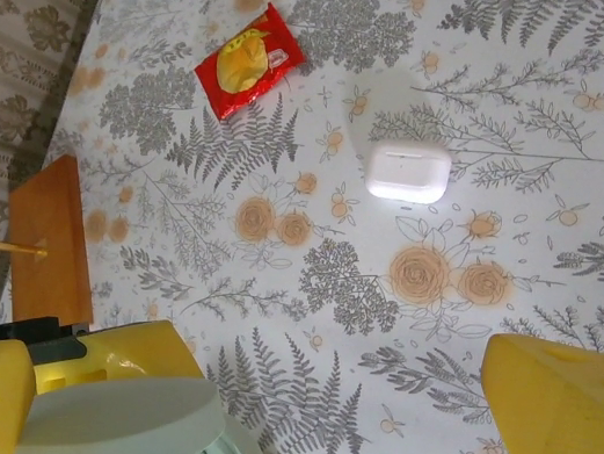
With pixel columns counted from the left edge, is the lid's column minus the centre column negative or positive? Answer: negative
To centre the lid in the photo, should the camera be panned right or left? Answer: left
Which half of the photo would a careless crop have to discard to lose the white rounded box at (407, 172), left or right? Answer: right
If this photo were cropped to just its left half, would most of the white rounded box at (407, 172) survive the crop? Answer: no
